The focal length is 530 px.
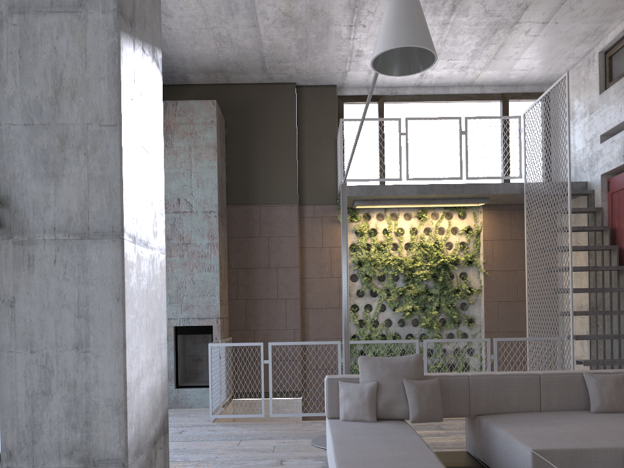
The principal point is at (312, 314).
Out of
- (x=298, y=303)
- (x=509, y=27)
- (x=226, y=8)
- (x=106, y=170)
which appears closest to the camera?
(x=106, y=170)

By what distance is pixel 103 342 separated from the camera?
1.70 meters

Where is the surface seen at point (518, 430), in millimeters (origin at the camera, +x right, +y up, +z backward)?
(1542, -865, -3984)

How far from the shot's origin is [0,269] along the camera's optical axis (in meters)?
1.70

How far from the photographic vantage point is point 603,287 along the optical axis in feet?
24.8

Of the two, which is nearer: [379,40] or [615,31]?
[379,40]

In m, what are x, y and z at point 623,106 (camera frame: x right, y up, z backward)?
(4.09, 2.73, -7.03)

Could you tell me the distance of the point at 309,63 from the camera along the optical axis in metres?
8.03

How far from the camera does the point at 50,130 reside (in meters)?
1.70

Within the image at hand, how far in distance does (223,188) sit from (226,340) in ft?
7.82

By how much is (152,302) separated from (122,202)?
16.8 inches

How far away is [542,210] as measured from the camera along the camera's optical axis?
23.7 ft

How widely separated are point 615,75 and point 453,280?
143 inches

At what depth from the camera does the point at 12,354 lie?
1704mm

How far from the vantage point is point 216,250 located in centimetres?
786

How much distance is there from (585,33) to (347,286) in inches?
205

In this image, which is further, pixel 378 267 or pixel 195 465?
pixel 378 267

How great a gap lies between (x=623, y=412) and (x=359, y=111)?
21.0 feet

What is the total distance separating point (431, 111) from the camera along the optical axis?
8.96m

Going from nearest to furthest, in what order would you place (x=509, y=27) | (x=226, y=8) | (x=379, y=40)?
(x=379, y=40) < (x=226, y=8) < (x=509, y=27)

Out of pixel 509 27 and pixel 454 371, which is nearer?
pixel 509 27

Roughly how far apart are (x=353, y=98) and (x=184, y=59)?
279 cm

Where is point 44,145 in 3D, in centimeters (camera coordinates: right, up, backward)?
(-85, 54, -170)
